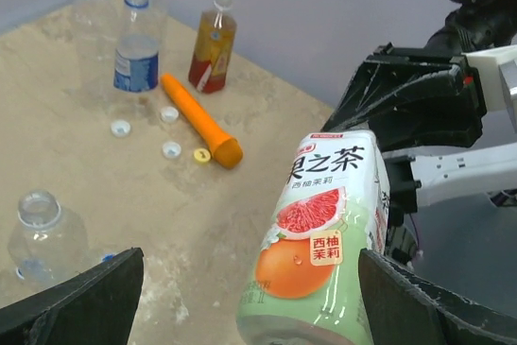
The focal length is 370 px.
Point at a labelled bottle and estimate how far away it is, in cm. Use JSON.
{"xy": [216, 33], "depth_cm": 63.3}
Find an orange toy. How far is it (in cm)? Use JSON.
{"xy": [224, 147], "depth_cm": 60.9}
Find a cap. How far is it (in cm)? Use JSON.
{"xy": [170, 113], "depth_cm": 66.4}
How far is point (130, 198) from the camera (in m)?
0.552
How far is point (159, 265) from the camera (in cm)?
50.8
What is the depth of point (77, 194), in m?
0.530
